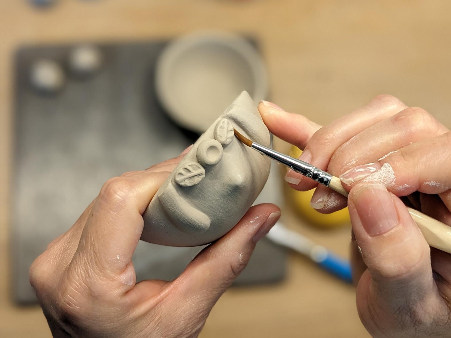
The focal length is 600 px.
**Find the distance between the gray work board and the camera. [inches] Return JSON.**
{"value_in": 19.1}

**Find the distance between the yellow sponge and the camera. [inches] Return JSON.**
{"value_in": 17.8}

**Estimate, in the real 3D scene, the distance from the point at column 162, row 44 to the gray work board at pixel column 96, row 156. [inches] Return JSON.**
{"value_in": 4.4}

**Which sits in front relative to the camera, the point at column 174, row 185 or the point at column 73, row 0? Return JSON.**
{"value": "point at column 174, row 185"}

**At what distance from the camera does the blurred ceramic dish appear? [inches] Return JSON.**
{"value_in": 19.3}

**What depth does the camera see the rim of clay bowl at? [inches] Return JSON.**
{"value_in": 18.7}

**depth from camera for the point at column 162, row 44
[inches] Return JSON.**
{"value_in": 20.2}

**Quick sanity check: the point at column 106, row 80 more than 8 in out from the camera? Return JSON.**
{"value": true}

